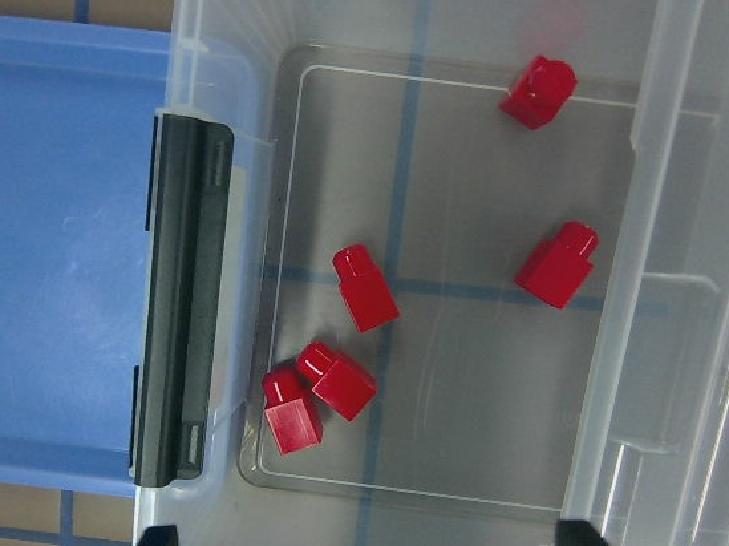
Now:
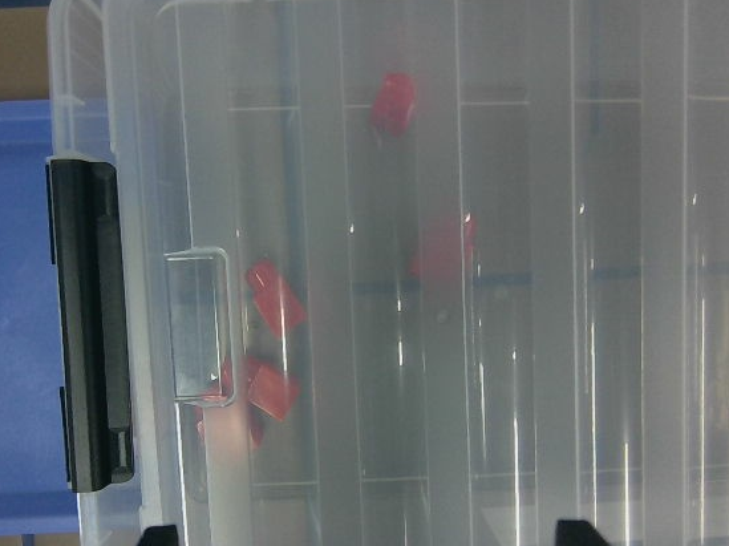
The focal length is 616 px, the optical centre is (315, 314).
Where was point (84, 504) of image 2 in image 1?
[144, 497]
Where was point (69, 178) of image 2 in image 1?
[181, 138]
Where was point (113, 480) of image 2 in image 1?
[178, 476]
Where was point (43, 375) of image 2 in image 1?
[104, 328]
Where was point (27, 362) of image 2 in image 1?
[90, 311]
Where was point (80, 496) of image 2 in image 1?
[141, 489]
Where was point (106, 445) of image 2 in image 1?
[177, 438]
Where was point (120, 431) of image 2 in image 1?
[193, 424]
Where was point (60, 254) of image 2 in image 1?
[158, 221]
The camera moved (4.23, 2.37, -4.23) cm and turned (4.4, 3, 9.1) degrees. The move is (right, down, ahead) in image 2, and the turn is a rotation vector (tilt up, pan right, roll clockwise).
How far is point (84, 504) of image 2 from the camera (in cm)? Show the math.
Same point in image 1: (144, 497)
Lens distortion: small
Without the rotation = (144, 497) rotated by (-4.4, -3, -9.1) degrees = (140, 582)
Parallax in y = 582 - 504 = 78 px
Pixels from centre = 582 - 314 = 268 px
Depth = (focal length * move down - pixels from centre * move ahead) / parallax = (616 * 2.37 - 268 * (-4.23)) / 78 = (1459.92 - (-1133.64)) / 78 = 2593.56 / 78 = 33.3 cm
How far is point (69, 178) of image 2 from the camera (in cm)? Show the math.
Same point in image 1: (181, 138)
Lens distortion: small
Without the rotation = (181, 138) rotated by (-4.4, -3, -9.1) degrees = (127, 212)
Parallax in x = 127 - 69 = 58 px
Pixels from centre = 127 - 315 = -188 px
Depth = (focal length * move right - pixels from centre * move ahead) / parallax = (616 * 4.23 - (-188) * (-4.23)) / 58 = (2605.68 - 795.24) / 58 = 1810.44 / 58 = 31.2 cm
